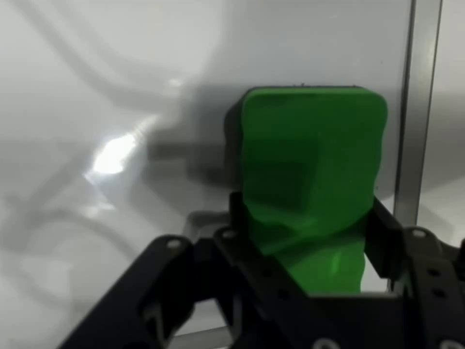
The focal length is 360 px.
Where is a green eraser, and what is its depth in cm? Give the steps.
Location: (313, 127)
Edge pixels: (242, 188), (373, 190)
Span in the image = sqrt((373 - 242)**2 + (190 - 188)**2) = 131 px
True span ~ 5.4 cm
Depth = focal length * true span / span in the image = 360 * 5.4 / 131 = 14.8 cm
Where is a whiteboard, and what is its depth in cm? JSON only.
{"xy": [83, 90], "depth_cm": 14.8}
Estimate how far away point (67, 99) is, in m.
0.15
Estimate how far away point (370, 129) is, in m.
0.14
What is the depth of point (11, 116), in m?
0.15
